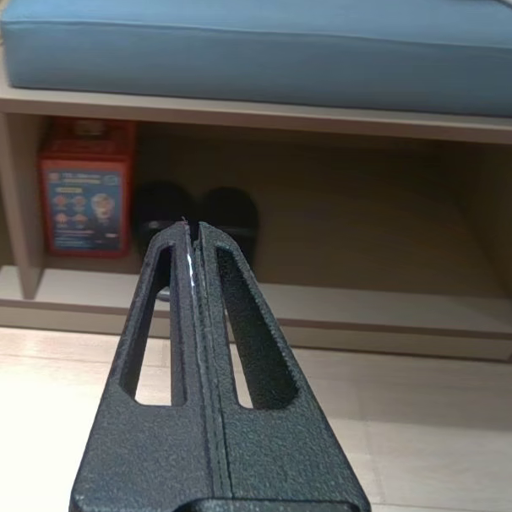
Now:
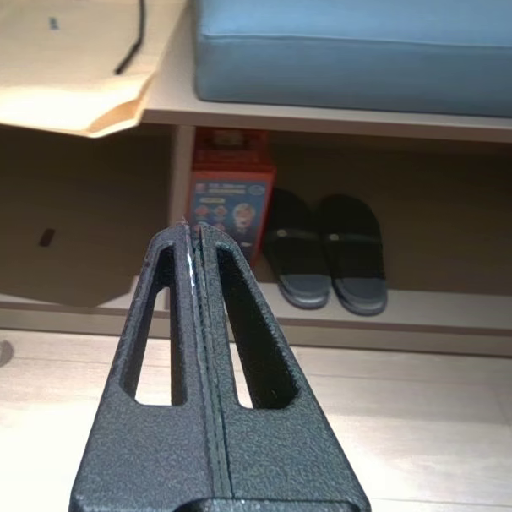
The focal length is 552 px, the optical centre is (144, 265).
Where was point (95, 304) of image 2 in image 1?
out of view
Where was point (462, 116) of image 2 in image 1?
[275, 104]
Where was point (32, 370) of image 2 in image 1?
out of view
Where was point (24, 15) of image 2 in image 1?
out of view
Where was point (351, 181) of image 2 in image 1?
[244, 175]
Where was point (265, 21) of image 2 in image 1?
[62, 6]
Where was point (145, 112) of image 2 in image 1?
out of view
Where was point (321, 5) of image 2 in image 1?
out of view
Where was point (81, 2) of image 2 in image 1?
out of view
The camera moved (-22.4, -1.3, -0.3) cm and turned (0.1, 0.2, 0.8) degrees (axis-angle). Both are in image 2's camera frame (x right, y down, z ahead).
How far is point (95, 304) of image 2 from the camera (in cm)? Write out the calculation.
Same point in image 1: out of view, so can't triangulate
Depth ≈ 87.7 cm
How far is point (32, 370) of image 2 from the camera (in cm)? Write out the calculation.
Same point in image 1: out of view, so can't triangulate
Depth ≈ 86.8 cm
